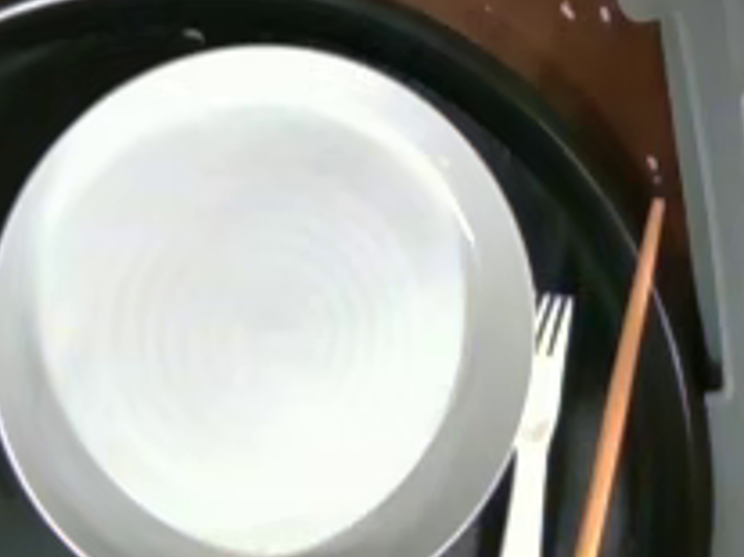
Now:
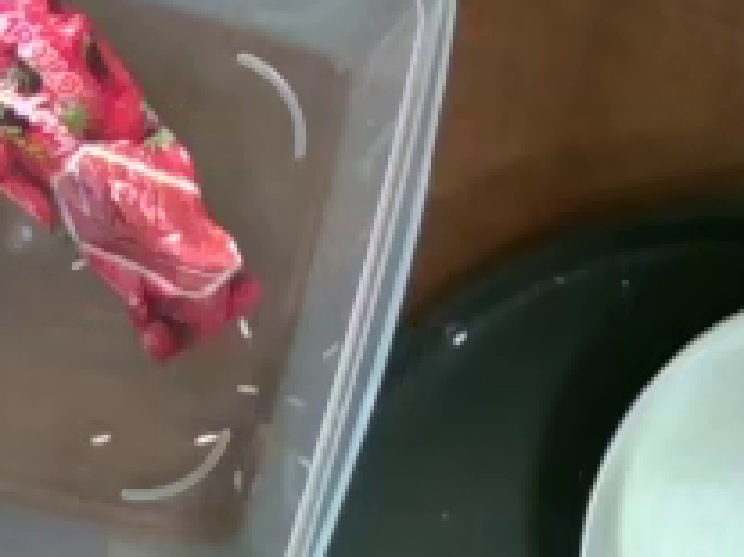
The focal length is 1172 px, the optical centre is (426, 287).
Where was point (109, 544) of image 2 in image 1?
out of view
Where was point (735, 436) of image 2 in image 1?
[136, 243]
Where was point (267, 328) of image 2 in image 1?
out of view
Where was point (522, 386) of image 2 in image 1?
out of view
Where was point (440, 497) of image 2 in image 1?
out of view
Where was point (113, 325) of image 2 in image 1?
out of view
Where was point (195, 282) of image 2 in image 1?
out of view
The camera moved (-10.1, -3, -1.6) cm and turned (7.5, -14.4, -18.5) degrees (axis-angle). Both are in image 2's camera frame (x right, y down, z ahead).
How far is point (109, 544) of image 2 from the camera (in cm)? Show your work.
In image 1: out of view, so can't triangulate
Estimated depth ~ 36.0 cm
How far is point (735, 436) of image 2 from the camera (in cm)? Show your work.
In image 1: (136, 243)
Lens distortion: small
Corrected for the turn = (136, 243) rotated by (-7.5, 14.4, 18.5) degrees = (435, 353)
Disparity in x = 435 - 735 = -300 px
Pixels from centre = 435 - 426 = 9 px
Depth = (focal length * move right - pixels from centre * move ahead) / disparity = (1172 * (-10.1) - 9 * (-1.6)) / (-300) = (-11837.2 - (-14.4)) / (-300) = -11822.8 / (-300) = 39.4 cm
